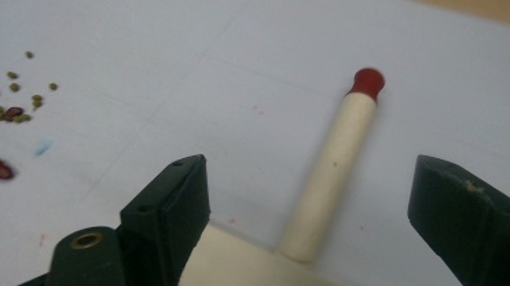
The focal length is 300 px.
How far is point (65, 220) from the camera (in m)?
0.163
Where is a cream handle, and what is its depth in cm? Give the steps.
Position in the image: (330, 171)
Opposite edges: (317, 157), (352, 172)
Span in the image = sqrt((352 - 317)^2 + (172 - 157)^2) = 38 px
True span: about 2.3 cm
Distance = focal length * true span / span in the image = 300 * 2.3 / 38 = 18.2 cm
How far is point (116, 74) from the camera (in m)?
0.213
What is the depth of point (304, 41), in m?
0.235
